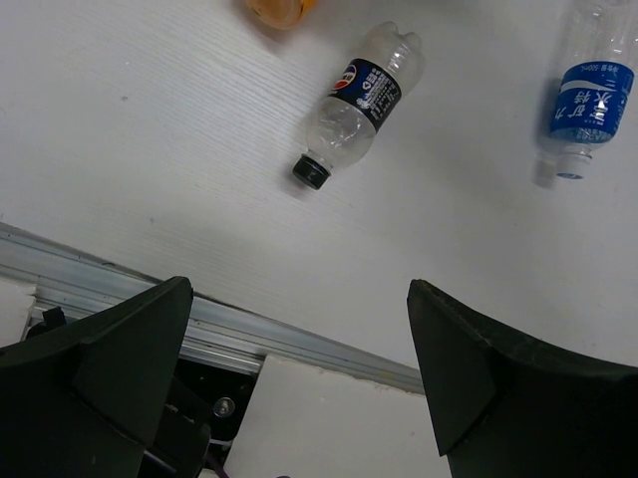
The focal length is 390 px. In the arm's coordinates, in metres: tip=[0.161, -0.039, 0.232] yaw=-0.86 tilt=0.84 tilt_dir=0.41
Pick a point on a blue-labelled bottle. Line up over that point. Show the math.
Blue-labelled bottle: pixel (596, 82)
Spot straight below the gripper: (231, 238)
Gap right in the picture ≈ 0.357 m
Gap up in the picture ≈ 0.156 m
Picture right, in the arm's axes = (cos(yaw), sin(yaw)) = (cos(-0.86), sin(-0.86)) = (0.652, -0.758)
Picture up, in the arm's axes = (-sin(yaw), cos(yaw)) = (0.758, 0.652)
Move = gap right × picture right + gap up × picture up = 0.357 × (0.652, -0.758) + 0.156 × (0.758, 0.652) = (0.351, -0.169) m
Target = tip + move = (0.161, -0.039) + (0.351, -0.169) = (0.512, -0.208) m
Length of the move = √(0.351² + (-0.169)²) = 0.390 m
Lined up before moving (within 0.02 m)? 0.390 ≥ 0.02, so no
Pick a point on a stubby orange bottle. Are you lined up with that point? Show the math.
Stubby orange bottle: pixel (275, 17)
Spot straight below the gripper: (231, 238)
Gap right in the picture ≈ 0.033 m
Gap up in the picture ≈ 0.183 m
Picture right, in the arm's axes = (cos(yaw), sin(yaw)) = (cos(-0.86), sin(-0.86)) = (0.652, -0.758)
Picture up, in the arm's axes = (-sin(yaw), cos(yaw)) = (0.758, 0.652)
Move = gap right × picture right + gap up × picture up = 0.033 × (0.652, -0.758) + 0.183 × (0.758, 0.652) = (0.160, 0.094) m
Target = tip + move = (0.161, -0.039) + (0.160, 0.094) = (0.321, 0.055) m
Length of the move = √(0.160² + 0.094²) = 0.186 m
Lined up (within 0.02 m)? 0.186 ≥ 0.02, so no
